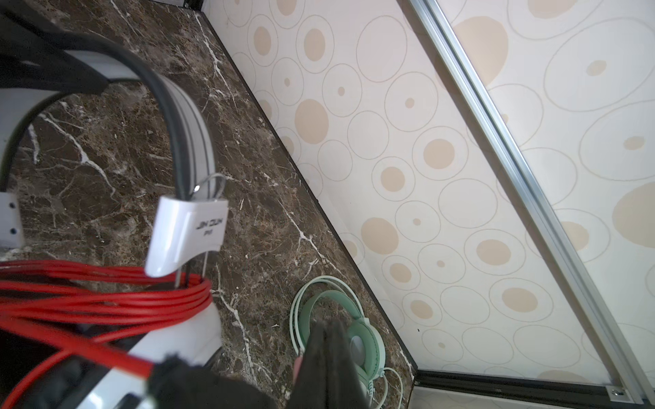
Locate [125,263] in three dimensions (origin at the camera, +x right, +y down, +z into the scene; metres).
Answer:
(-0.290, 0.083, 0.329)

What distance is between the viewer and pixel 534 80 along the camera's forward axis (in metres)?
0.35

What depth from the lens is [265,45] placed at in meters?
0.58

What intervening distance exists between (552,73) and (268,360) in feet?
2.06

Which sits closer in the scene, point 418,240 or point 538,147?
point 538,147

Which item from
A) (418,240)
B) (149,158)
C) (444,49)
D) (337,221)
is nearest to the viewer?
(444,49)

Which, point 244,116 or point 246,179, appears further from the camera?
point 244,116

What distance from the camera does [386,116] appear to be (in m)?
0.49

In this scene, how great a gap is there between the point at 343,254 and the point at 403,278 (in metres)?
0.17

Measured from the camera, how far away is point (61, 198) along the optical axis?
0.31m

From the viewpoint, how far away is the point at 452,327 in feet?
1.95

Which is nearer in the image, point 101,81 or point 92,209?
point 101,81

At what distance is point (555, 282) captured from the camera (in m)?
0.43

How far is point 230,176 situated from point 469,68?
47.3 centimetres

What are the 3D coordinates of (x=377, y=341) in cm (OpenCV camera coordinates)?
(10.4, 26.7, 46.9)

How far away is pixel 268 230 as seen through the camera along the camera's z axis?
19.89 inches

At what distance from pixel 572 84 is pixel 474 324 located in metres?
0.49

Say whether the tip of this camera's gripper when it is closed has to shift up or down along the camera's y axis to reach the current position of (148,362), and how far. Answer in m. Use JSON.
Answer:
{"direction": "down", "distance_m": 0.023}

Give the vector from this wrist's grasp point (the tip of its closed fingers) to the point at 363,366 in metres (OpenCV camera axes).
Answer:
(0.073, 0.261, 0.368)

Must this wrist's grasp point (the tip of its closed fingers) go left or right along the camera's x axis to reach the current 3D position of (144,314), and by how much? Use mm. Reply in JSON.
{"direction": "left", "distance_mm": 92}

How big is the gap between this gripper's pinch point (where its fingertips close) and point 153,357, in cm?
9.2

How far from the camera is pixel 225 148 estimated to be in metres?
0.51

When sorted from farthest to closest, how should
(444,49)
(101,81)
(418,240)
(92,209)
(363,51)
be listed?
1. (418,240)
2. (363,51)
3. (444,49)
4. (92,209)
5. (101,81)

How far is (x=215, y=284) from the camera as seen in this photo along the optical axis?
0.40 m

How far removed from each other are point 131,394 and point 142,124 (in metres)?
0.44

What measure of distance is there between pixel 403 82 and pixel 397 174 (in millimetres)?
178

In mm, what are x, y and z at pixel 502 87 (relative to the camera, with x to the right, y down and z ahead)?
(285, -175, 373)
